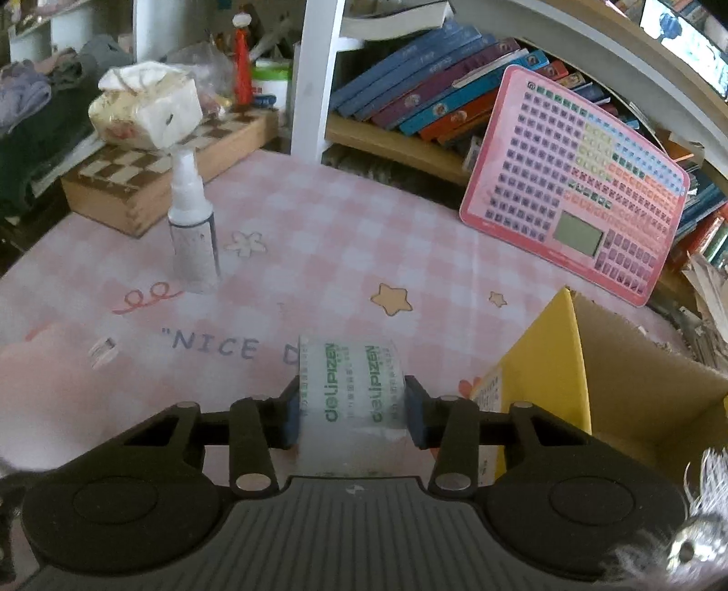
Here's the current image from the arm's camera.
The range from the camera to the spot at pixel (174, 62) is 0.375 m.
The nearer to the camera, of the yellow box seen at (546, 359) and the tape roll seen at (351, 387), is the tape roll.
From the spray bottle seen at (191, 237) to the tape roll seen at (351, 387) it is 0.162 m.
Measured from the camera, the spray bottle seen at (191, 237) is 0.212 m away.
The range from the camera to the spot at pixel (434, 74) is 0.368 m.
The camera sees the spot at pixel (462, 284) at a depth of 0.314 m.
